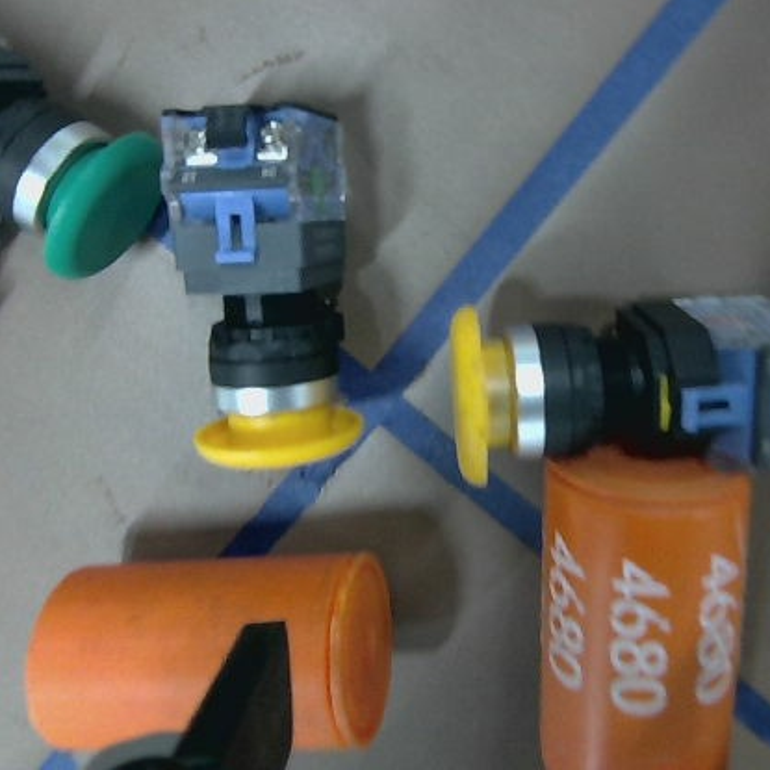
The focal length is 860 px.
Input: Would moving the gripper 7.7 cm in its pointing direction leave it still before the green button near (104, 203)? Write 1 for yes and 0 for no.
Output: 0
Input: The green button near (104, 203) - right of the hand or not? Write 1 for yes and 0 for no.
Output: 0
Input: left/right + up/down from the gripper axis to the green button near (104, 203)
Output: left 9.5 cm / up 8.1 cm
